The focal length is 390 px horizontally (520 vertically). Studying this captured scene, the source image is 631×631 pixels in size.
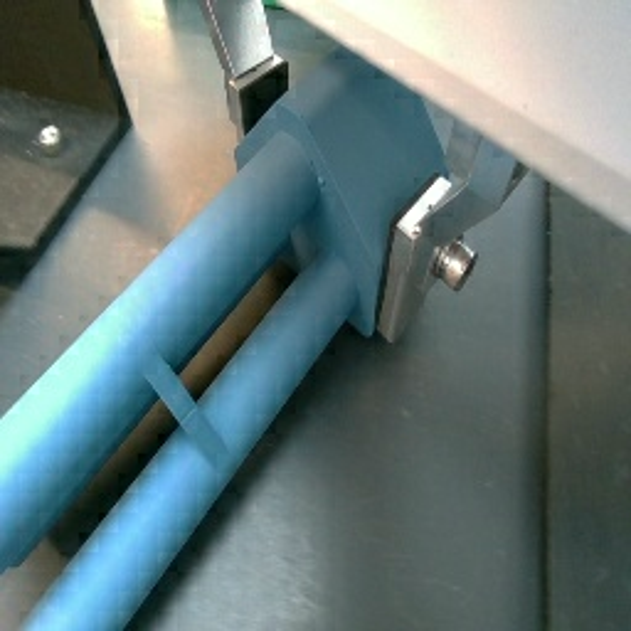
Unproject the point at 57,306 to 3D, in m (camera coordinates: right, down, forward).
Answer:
(-0.103, -0.003, 0.156)

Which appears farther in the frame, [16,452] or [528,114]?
[16,452]

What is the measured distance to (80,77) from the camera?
0.189m

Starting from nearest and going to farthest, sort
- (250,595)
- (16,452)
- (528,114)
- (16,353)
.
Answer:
(528,114) → (16,452) → (250,595) → (16,353)

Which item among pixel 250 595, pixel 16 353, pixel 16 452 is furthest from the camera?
pixel 16 353

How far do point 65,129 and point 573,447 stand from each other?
24.1cm

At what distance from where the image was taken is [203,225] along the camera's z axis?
0.360 feet

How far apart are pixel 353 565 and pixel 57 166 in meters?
0.187

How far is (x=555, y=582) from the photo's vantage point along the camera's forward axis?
10.1cm

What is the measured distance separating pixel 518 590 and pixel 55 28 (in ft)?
0.805

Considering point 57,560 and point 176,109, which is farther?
point 176,109

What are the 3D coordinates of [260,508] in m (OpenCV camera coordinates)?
(-0.015, 0.046, 0.120)

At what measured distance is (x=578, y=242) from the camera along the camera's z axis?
0.466 feet

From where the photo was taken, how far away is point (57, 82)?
19.5cm

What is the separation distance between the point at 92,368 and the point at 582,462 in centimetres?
13.4

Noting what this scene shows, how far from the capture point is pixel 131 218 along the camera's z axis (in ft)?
0.579

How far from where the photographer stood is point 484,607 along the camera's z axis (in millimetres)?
107

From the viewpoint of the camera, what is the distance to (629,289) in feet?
0.393

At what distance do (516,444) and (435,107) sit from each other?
0.140 meters

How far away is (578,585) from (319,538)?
0.223 feet

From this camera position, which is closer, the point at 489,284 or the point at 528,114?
the point at 528,114

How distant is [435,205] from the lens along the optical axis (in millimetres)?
108

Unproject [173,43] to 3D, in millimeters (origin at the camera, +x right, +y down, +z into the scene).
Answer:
(-85, -129, 241)
